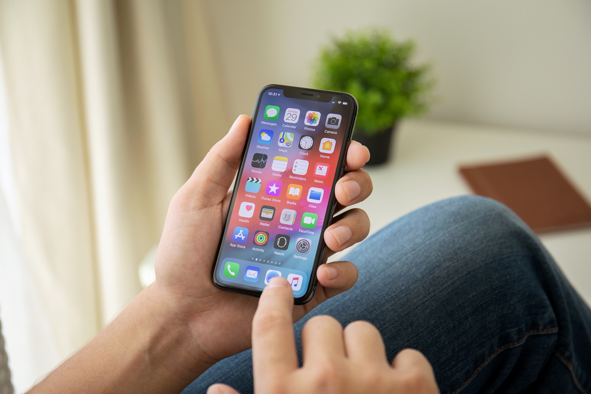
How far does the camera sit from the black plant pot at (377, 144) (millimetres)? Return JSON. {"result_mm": 705}
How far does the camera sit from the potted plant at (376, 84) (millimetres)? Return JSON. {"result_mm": 677}
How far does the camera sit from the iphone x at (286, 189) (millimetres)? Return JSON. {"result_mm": 414}
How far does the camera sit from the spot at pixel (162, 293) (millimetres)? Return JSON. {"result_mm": 412}
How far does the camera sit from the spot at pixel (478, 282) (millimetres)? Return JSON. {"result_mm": 418}
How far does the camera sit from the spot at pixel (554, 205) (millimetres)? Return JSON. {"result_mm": 635}
